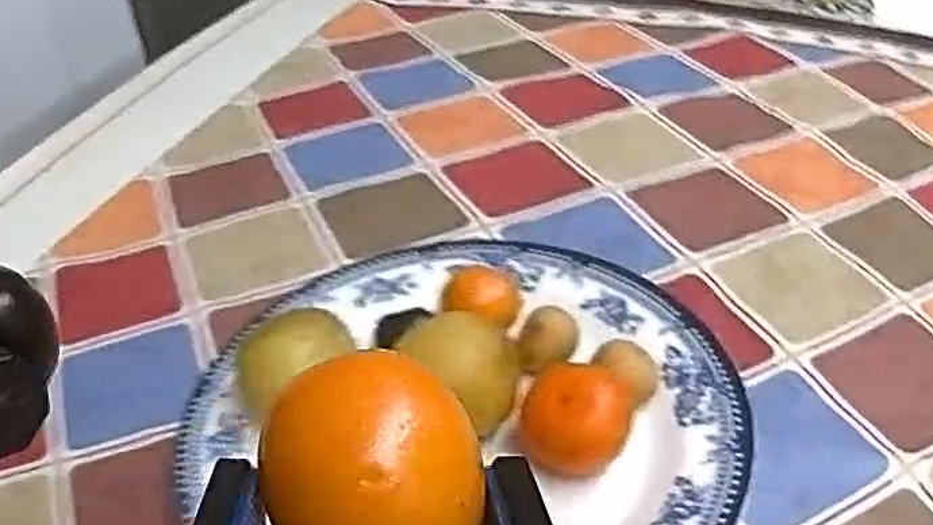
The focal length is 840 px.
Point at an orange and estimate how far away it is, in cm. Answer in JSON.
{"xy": [368, 447], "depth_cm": 10.6}
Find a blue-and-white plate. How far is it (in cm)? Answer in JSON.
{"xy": [668, 495], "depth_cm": 27.0}
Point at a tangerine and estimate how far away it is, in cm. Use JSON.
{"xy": [488, 287], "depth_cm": 34.6}
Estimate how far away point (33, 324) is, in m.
0.134
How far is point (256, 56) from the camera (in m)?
0.665
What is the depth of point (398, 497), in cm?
10.4
